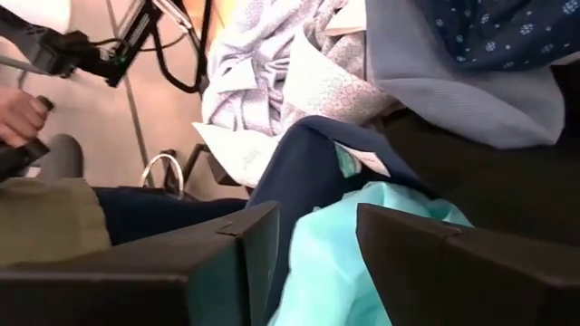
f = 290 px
In terms of distance to the camera, between point <242, 153> and point <475, 111> the larger belongs to point <242, 153>.
Between point <530, 86> and point <88, 55>, the one that comes first in depth is point <530, 86>.
The straight-line distance between point <497, 108> and point <88, 55> is 80.7cm.
The 3D distance between point <530, 86> and point <475, 111> comes to 2.9cm.
Point <490, 163> and point <480, 130> are 1.9cm apart.
The distance from the camera to point <490, 163> comes out to 15.2cm.
Seen from the camera, point <497, 108> lies at a depth of 15.2cm.
From the look of it, point <480, 130> is 15.8cm from the camera.
